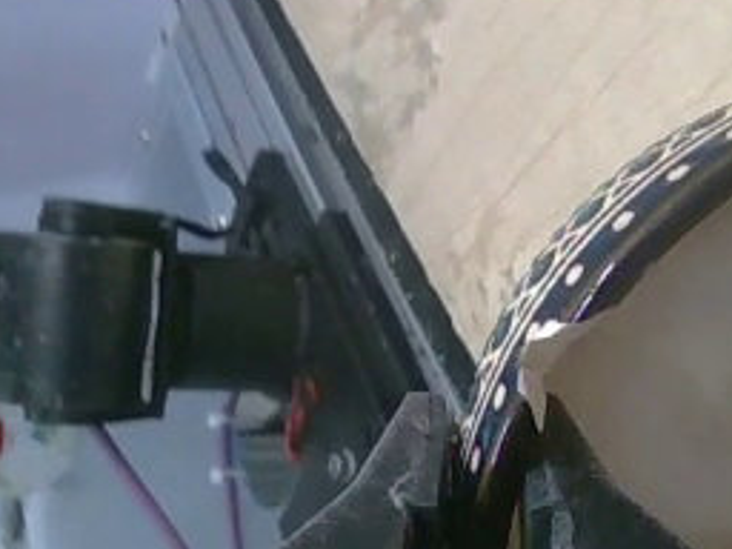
- Between pixel (241, 355) and pixel (350, 107), how far is it?
(A) 124cm (B) 58cm (C) 27cm (D) 13cm
- D
- So how far away from us is pixel (241, 355) in this picture?
(A) 50cm (B) 100cm
- A
- Pixel (487, 544): less than 6.4cm from camera?
(A) No (B) Yes
- A
- For this image, determine the depth of pixel (204, 373).
(A) 99cm (B) 49cm (C) 139cm (D) 70cm
- B
- Find the distance between pixel (610, 427) and the camera.
(A) 23cm (B) 16cm (C) 34cm
- B
- i need the depth for pixel (681, 75)
(A) 17cm (B) 33cm (C) 62cm
- B
- Is pixel (350, 107) more remote from the camera than pixel (616, 141)?
(A) No (B) Yes
- B
- Estimate how far pixel (487, 544) lies from pixel (616, 141) in the physical scene.
(A) 14cm (B) 46cm (C) 26cm (D) 8cm
- C
